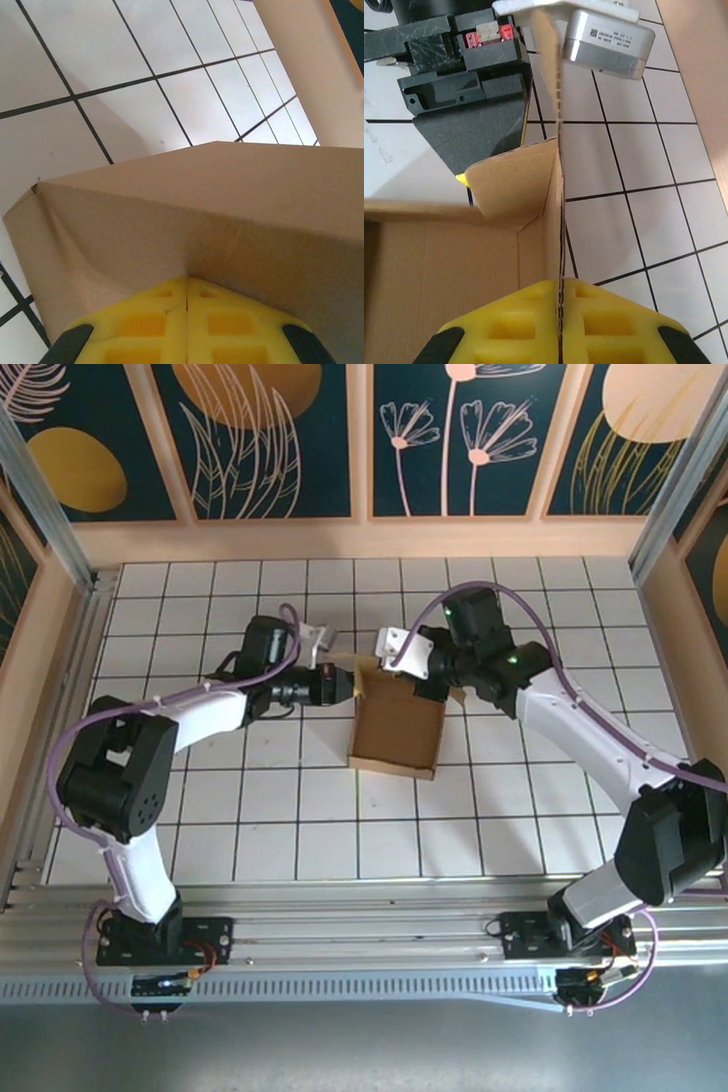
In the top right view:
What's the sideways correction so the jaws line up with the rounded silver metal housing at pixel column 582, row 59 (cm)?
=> About 1.3 cm right, I think.
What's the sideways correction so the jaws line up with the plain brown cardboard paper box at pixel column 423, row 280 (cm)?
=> About 11.3 cm left, I think.
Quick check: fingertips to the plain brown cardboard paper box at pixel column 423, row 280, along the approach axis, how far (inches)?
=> Around 4.9 in to go.
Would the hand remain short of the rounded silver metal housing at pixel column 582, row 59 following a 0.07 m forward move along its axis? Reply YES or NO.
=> YES
